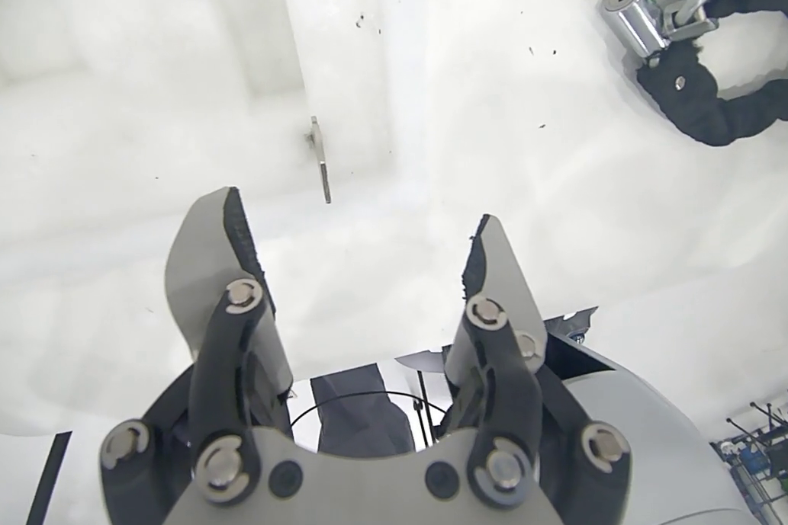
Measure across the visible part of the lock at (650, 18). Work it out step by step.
Real span ≈ 4.1 cm
Edges: (605, 19), (708, 17)
Span in pixels = √((708 − 605)² + (19 − 17)²) = 103 px
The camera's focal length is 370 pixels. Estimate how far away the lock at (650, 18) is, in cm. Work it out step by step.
Distance from the camera = focal length × real span ÷ span in pixels = 370 × 4.1 ÷ 103 = 14.7 cm
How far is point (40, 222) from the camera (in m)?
0.18
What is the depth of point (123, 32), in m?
0.14
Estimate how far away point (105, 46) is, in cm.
13.7
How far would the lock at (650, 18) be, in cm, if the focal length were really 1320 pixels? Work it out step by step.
Distance from the camera = focal length × real span ÷ span in pixels = 1320 × 4.1 ÷ 103 = 52.5 cm
